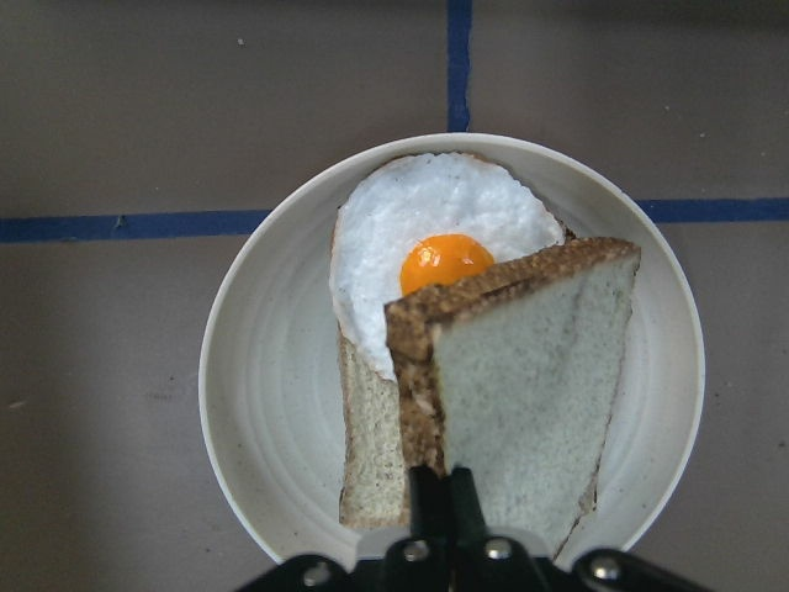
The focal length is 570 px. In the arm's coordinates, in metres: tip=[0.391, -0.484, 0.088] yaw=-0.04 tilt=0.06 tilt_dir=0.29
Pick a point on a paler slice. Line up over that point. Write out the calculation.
Paler slice: pixel (370, 470)
Going straight down, the gripper lands at: (413, 408)
Offset right in the image ≈ -0.019 m
Offset up in the image ≈ -0.020 m
Image right, in the arm's axes = (cos(yaw), sin(yaw)) = (cos(-0.04), sin(-0.04)) = (0.999, -0.040)
Image up, in the arm's axes = (-sin(yaw), cos(yaw)) = (0.040, 0.999)
Move = offset right * image right + offset up * image up = -0.019 * (0.999, -0.040) + (-0.020) * (0.040, 0.999) = (-0.020, -0.019) m
Target = tip + move = (0.391, -0.484) + (-0.020, -0.019) = (0.371, -0.503) m
Distance to move = sqrt((-0.020)^2 + (-0.019)^2) = 0.028 m
Lined up already (within 0.02 m)? 0.028 >= 0.02, so no
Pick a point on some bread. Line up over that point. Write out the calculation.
Bread: pixel (531, 370)
Going straight down, the gripper lands at: (413, 408)
Offset right in the image ≈ 0.024 m
Offset up in the image ≈ 0.038 m
Image right, in the arm's axes = (cos(yaw), sin(yaw)) = (cos(-0.04), sin(-0.04)) = (0.999, -0.040)
Image up, in the arm's axes = (-sin(yaw), cos(yaw)) = (0.040, 0.999)
Move = offset right * image right + offset up * image up = 0.024 * (0.999, -0.040) + 0.038 * (0.040, 0.999) = (0.025, 0.037) m
Target = tip + move = (0.391, -0.484) + (0.025, 0.037) = (0.416, -0.447) m
Distance to move = sqrt(0.025^2 + 0.037^2) = 0.045 m
Lined up already (within 0.02 m)? 0.045 >= 0.02, so no
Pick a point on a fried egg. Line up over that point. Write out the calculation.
Fried egg: pixel (432, 242)
Going straight down, the gripper lands at: (413, 408)
Offset right in the image ≈ 0.005 m
Offset up in the image ≈ 0.072 m
Image right, in the arm's axes = (cos(yaw), sin(yaw)) = (cos(-0.04), sin(-0.04)) = (0.999, -0.040)
Image up, in the arm's axes = (-sin(yaw), cos(yaw)) = (0.040, 0.999)
Move = offset right * image right + offset up * image up = 0.005 * (0.999, -0.040) + 0.072 * (0.040, 0.999) = (0.008, 0.072) m
Target = tip + move = (0.391, -0.484) + (0.008, 0.072) = (0.399, -0.412) m
Distance to move = sqrt(0.008^2 + 0.072^2) = 0.072 m
Lined up already (within 0.02 m)? 0.072 >= 0.02, so no
